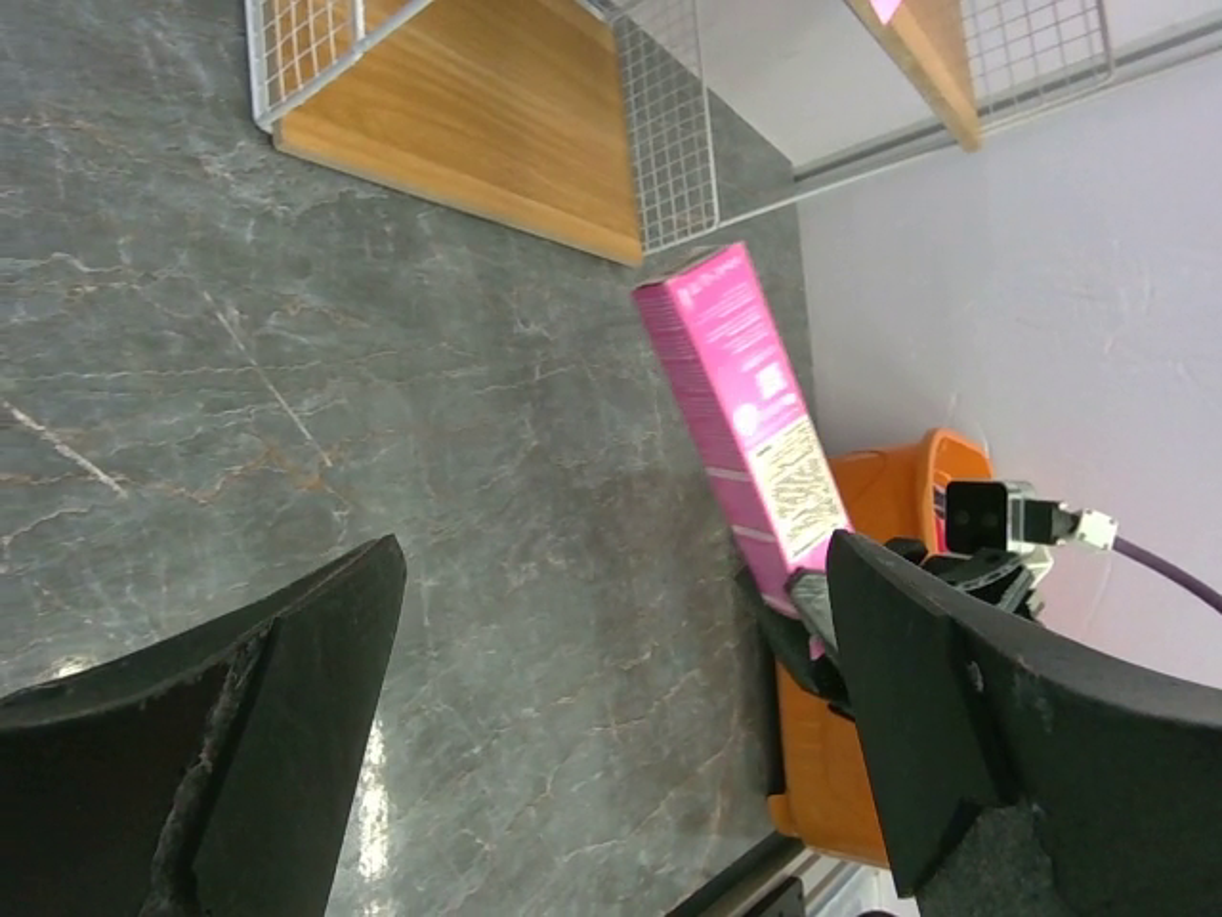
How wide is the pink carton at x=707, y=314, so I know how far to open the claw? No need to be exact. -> 46 mm or so.
